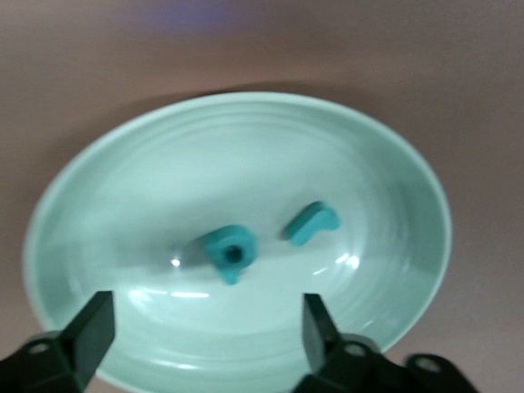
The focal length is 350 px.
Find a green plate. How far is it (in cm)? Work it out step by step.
Pixel: (124, 184)
Endpoints: (25, 242), (450, 242)
Apparent span = 450 - 25 = 425 px
True span ≈ 19.0 cm
Depth = focal length * true span / apparent span = 350 * 19.0 / 425 = 15.6 cm
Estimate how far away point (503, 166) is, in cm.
17.8
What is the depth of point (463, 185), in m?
0.182
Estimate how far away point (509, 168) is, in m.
0.178
